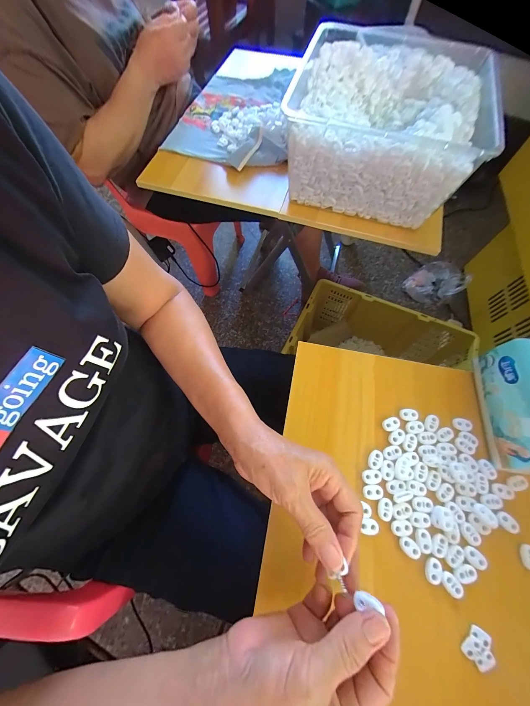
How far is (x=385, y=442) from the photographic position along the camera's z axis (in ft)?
1.018

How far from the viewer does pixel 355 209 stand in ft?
1.472

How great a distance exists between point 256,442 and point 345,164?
16.46 inches

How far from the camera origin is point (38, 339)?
0.163 m

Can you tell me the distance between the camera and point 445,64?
0.419 metres

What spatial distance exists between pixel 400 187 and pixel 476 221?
3.866 feet

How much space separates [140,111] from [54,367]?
0.678 meters

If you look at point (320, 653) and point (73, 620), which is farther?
point (73, 620)

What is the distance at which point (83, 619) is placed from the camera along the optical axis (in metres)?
0.294

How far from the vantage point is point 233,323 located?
99.5 cm

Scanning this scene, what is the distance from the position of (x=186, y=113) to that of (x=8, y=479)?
0.765m

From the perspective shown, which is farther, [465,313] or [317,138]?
[465,313]

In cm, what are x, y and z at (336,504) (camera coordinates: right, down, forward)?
(6.3, 13.4, 22.1)

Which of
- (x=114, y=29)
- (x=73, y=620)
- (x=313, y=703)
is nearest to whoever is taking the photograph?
(x=313, y=703)

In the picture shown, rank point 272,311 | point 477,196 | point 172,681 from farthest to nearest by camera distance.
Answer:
1. point 477,196
2. point 272,311
3. point 172,681

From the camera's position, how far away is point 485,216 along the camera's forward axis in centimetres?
115.2

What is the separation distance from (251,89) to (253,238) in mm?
549

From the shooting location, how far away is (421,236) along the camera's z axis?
45.0cm

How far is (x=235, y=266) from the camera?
1106 mm

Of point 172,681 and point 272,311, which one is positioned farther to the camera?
point 272,311

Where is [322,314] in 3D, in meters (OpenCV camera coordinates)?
(0.203, -0.138, 0.888)

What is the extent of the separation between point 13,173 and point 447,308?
45.74 inches

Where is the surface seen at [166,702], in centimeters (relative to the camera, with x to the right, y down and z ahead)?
(-6.7, 24.0, 17.1)
